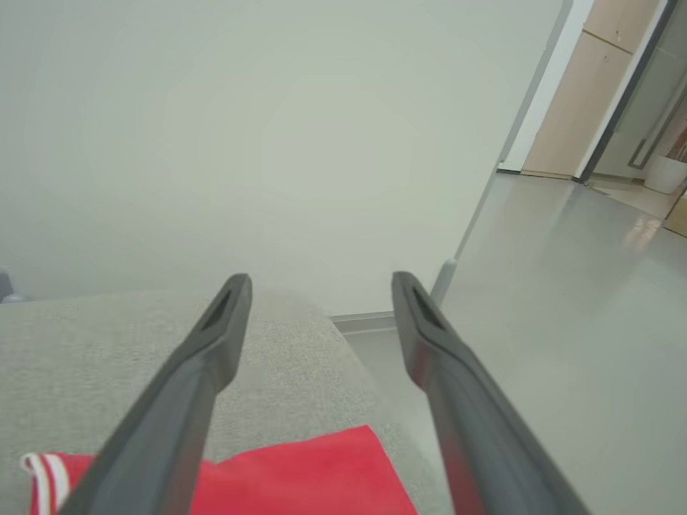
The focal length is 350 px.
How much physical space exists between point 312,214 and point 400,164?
19.0cm

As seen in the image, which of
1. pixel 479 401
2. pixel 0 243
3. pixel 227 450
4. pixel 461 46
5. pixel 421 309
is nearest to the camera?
pixel 479 401

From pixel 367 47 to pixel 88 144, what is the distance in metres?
0.43

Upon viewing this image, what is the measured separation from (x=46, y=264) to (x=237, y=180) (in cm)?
33.6

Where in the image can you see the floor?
[567, 343]

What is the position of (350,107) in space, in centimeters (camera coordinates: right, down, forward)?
(1.0, -24.4, 57.3)

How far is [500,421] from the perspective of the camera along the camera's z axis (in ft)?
0.22

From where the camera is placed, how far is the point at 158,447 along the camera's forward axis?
2.27 inches

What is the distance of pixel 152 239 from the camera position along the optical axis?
22.04 inches

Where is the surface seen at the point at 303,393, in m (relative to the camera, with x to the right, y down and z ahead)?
(-0.035, 0.117, 0.301)

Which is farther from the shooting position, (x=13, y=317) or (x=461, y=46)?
(x=461, y=46)

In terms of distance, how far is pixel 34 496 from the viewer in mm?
152

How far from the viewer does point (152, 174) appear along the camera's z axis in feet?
1.66

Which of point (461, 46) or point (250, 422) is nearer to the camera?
point (250, 422)

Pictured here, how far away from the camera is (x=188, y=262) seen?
609mm

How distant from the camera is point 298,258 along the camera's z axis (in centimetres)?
69.8

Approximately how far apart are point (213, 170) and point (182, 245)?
0.15 meters

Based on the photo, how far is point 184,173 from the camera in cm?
52.6
